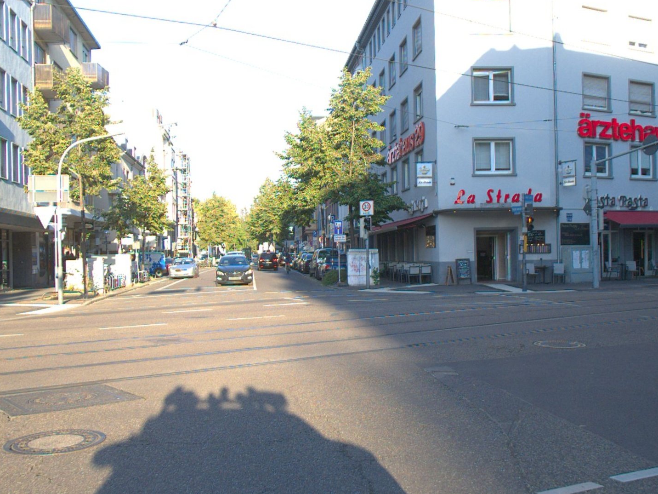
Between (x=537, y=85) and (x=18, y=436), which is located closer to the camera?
(x=18, y=436)

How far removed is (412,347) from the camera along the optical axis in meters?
11.4

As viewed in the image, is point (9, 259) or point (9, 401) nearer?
point (9, 401)

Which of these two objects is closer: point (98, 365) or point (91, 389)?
point (91, 389)

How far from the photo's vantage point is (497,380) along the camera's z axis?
855cm

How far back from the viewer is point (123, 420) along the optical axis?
6484mm

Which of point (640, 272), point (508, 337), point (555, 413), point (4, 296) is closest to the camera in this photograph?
point (555, 413)

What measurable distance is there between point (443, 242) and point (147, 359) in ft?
81.4

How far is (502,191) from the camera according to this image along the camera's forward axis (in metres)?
34.1

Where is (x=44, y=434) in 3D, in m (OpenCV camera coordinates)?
(-2.35, 1.48, 6.11)

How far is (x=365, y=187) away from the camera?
34.9m

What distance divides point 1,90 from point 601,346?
3040cm

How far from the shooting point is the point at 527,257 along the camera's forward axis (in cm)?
3425

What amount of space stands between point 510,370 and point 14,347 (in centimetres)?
812

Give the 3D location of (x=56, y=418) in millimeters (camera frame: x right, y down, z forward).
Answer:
(-2448, 1467, 6619)

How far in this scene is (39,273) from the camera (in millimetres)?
39070

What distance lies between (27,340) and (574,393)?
959 cm

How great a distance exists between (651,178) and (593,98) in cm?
530

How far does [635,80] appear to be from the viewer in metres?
37.3

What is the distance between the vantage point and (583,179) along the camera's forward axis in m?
35.5

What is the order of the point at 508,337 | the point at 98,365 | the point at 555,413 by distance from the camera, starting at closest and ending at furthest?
1. the point at 555,413
2. the point at 98,365
3. the point at 508,337

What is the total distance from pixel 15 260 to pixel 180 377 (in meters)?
32.4

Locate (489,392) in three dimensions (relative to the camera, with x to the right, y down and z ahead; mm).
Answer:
(1698, 1465, 7862)
